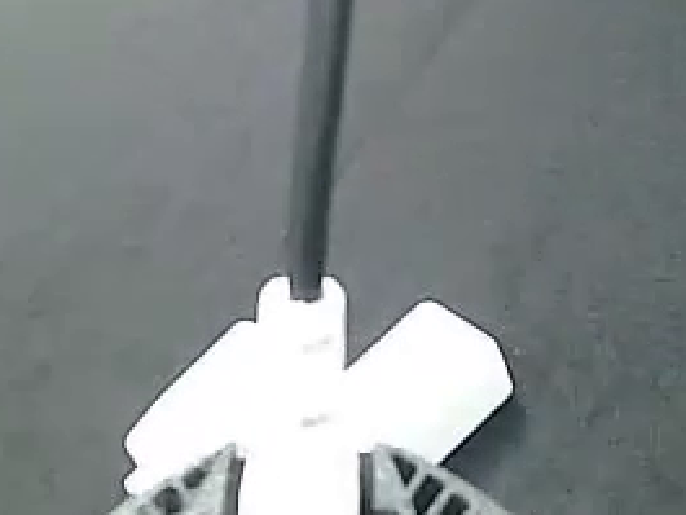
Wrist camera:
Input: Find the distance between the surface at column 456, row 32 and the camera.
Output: 0.438 meters
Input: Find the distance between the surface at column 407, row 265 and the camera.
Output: 0.357 meters
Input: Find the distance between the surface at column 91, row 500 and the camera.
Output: 0.332 meters
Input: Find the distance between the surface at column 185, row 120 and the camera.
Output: 0.460 meters
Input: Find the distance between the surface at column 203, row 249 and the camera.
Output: 0.398 meters
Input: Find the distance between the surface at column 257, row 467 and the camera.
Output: 0.119 meters
